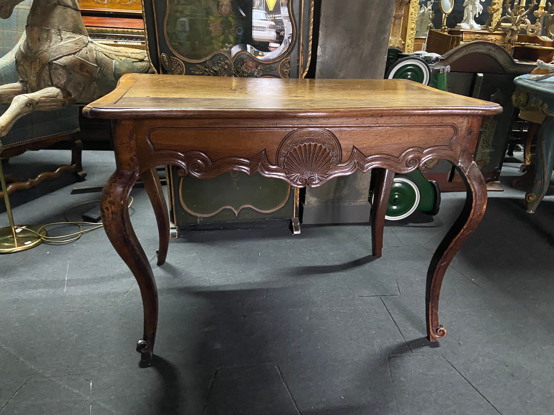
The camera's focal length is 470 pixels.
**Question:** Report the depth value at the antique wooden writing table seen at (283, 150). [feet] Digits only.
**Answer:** 4.1

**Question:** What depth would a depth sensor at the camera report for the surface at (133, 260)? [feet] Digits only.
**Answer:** 4.2

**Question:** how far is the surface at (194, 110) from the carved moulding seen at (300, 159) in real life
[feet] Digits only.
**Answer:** 1.0

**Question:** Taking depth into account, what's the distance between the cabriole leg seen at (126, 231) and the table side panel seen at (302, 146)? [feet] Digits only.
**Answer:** 1.7

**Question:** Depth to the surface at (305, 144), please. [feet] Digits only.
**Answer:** 4.0

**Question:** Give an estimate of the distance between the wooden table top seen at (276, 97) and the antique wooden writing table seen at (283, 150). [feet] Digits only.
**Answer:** 0.6

